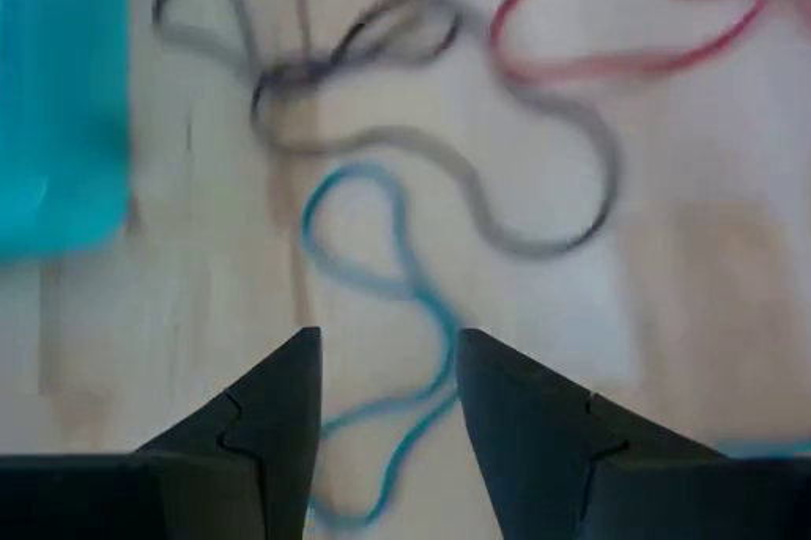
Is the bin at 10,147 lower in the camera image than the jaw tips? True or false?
False.
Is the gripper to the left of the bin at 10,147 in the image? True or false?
False.
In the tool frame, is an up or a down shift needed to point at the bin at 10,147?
up
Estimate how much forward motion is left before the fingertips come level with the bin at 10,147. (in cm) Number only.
5.6
